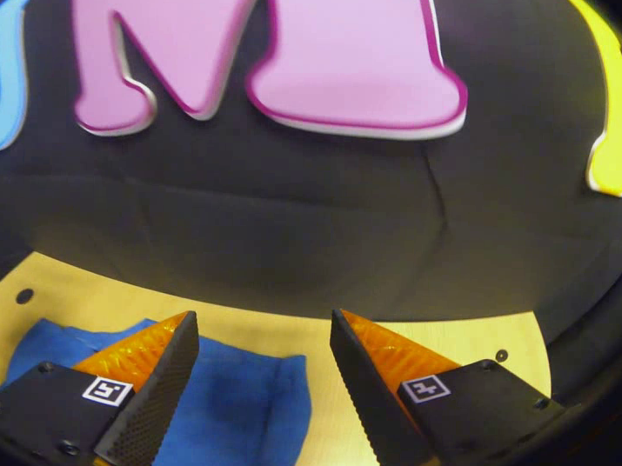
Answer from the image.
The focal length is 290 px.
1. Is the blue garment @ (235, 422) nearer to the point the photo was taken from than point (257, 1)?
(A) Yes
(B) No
B
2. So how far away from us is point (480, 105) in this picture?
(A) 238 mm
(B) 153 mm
B
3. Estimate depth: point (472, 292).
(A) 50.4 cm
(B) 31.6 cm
B
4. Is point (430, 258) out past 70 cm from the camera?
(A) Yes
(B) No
B
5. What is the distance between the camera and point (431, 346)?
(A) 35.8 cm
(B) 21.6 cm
A
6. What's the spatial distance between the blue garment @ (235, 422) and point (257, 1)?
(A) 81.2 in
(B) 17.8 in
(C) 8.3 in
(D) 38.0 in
B
